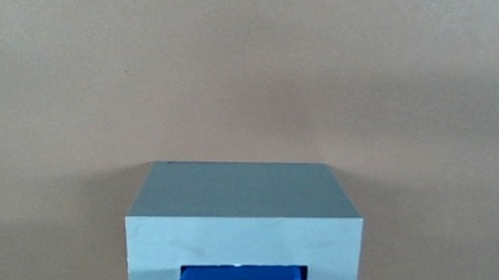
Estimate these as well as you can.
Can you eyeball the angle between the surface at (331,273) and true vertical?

89°.

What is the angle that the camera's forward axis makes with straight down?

13°.

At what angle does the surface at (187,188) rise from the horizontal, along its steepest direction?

90°.

